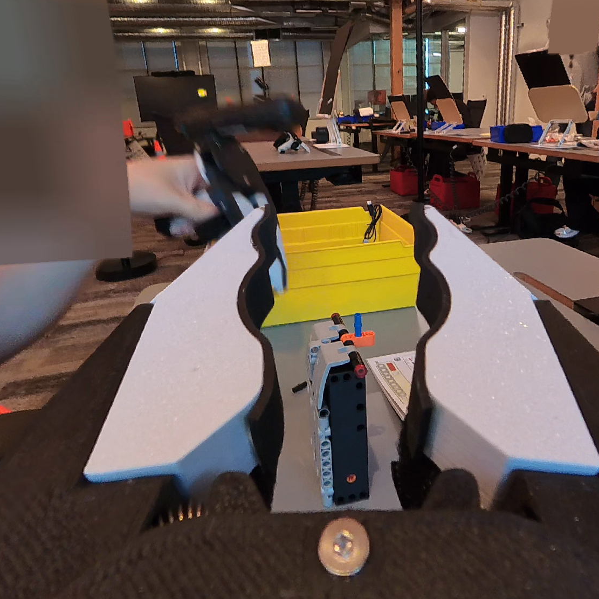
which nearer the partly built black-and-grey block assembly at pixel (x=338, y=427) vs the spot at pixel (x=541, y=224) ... partly built black-and-grey block assembly at pixel (x=338, y=427)
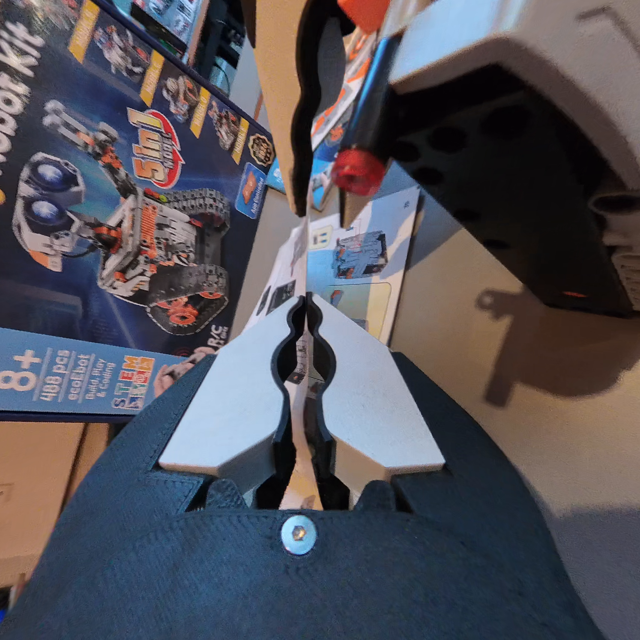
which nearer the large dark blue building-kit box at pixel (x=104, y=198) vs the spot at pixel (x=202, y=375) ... spot at pixel (x=202, y=375)
